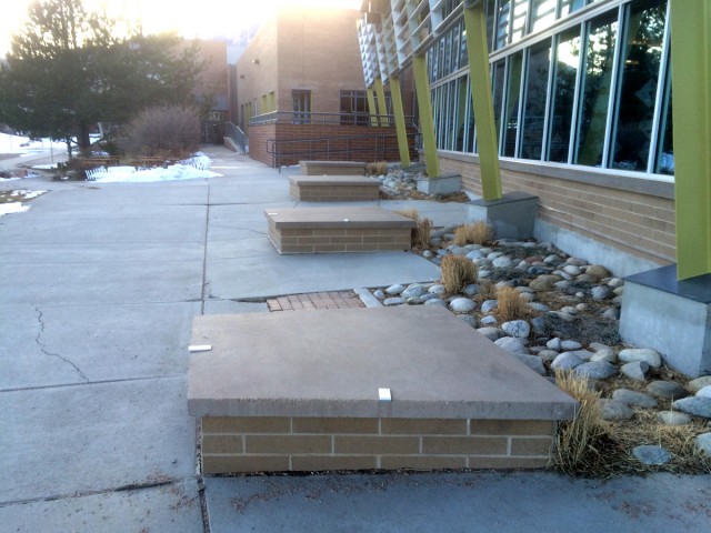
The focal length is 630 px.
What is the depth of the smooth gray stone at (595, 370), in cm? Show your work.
Opposite edges: (574, 370), (617, 370)
True size ≈ 30.0 cm
Apparent size = 617 − 574 = 43 px
Distance from the camera = focal length × true size / apparent size = 630 × 30.0 / 43 = 439.5 cm
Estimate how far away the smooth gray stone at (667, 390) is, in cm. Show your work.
Opposite edges: (646, 390), (686, 390)
True size ≈ 26.2 cm
Apparent size = 686 − 646 = 40 px
Distance from the camera = focal length × true size / apparent size = 630 × 26.2 / 40 = 412.6 cm
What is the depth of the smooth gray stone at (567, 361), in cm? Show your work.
Opposite edges: (552, 361), (584, 361)
True size ≈ 23.1 cm
Apparent size = 584 − 552 = 32 px
Distance from the camera = focal length × true size / apparent size = 630 × 23.1 / 32 = 454.8 cm
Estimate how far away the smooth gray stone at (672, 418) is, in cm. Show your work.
Opposite edges: (658, 418), (691, 418)
True size ≈ 19.3 cm
Apparent size = 691 − 658 = 33 px
Distance from the camera = focal length × true size / apparent size = 630 × 19.3 / 33 = 368.5 cm
